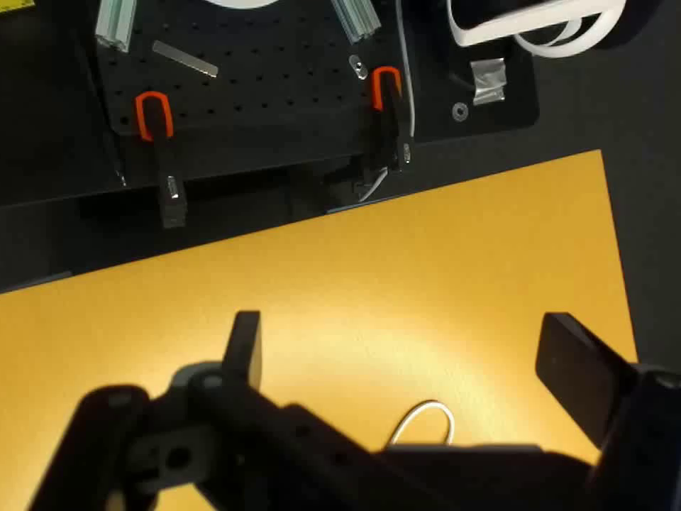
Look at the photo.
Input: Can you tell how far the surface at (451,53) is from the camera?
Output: About 588 mm from the camera.
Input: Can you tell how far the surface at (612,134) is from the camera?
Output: About 2054 mm from the camera.
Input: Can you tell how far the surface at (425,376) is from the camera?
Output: About 661 mm from the camera.
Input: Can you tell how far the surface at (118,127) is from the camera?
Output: About 468 mm from the camera.
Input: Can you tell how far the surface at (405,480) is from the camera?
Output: About 77 mm from the camera.
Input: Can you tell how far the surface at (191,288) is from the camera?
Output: About 568 mm from the camera.
